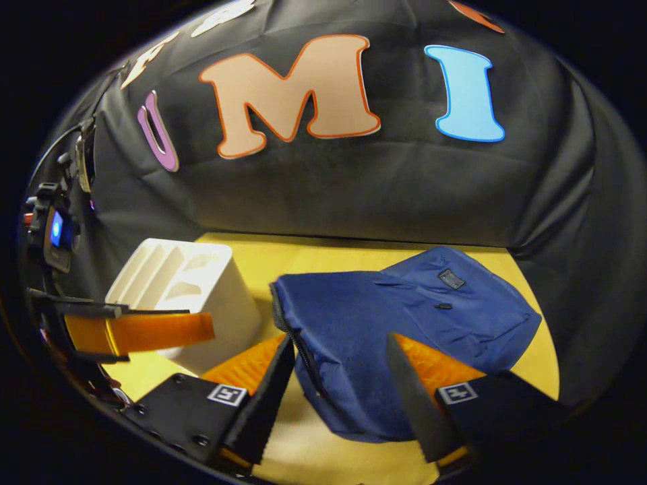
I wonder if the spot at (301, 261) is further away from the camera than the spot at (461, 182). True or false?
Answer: True.
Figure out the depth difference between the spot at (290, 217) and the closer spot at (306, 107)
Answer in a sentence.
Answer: Compared with the spot at (306, 107), the spot at (290, 217) is farther from the lens by 22.8cm.
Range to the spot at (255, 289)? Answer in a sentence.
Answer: Looking through the camera, the spot at (255, 289) is about 50.1cm away.
